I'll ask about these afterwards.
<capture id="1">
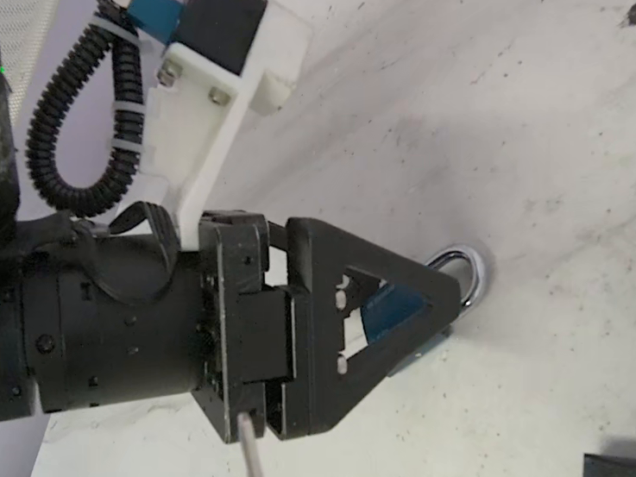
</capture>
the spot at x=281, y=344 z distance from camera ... 0.182 m
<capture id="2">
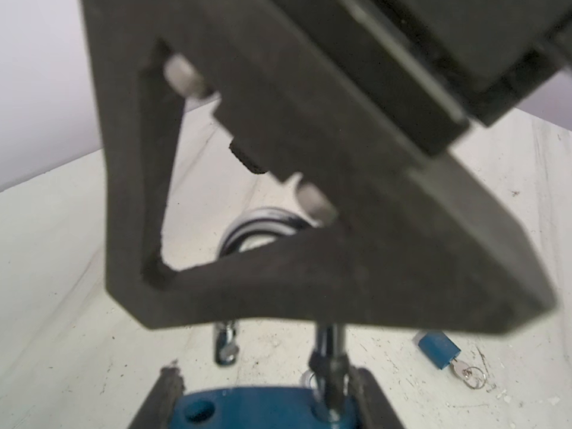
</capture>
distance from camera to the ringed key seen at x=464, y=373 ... 0.347 m
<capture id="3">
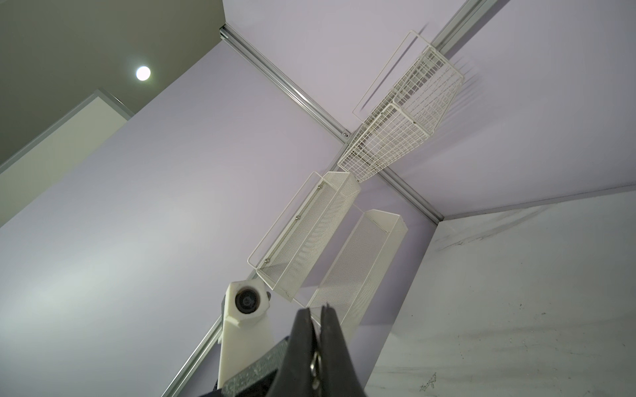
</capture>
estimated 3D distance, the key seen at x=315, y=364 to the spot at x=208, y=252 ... 0.609 m
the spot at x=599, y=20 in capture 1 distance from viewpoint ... 0.249 m
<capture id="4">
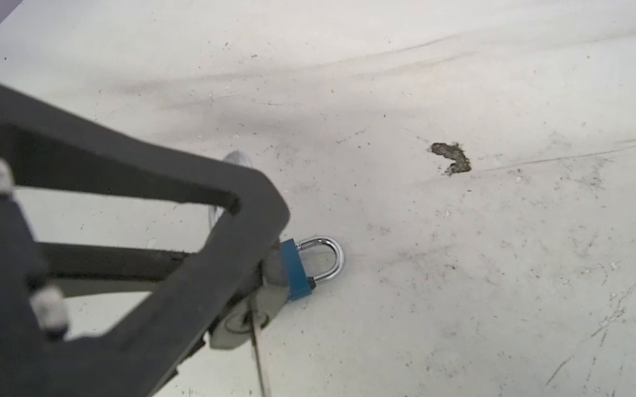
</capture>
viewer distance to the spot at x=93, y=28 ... 0.457 m
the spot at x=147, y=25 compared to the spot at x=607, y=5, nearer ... the spot at x=607, y=5
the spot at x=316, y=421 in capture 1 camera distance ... 0.188 m
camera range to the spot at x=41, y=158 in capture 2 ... 0.508 m
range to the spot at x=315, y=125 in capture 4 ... 0.356 m
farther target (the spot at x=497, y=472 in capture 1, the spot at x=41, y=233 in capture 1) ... the spot at x=497, y=472 in capture 1
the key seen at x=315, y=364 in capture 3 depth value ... 0.071 m
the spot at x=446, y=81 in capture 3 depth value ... 0.425 m
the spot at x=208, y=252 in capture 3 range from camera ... 0.600 m
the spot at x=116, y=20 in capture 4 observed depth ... 0.459 m
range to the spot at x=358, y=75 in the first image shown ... 0.363 m
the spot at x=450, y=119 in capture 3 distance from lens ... 0.510 m
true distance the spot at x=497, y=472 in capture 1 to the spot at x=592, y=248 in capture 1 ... 0.085 m
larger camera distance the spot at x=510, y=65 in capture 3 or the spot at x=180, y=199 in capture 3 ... the spot at x=180, y=199 in capture 3
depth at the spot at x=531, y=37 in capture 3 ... 0.332 m
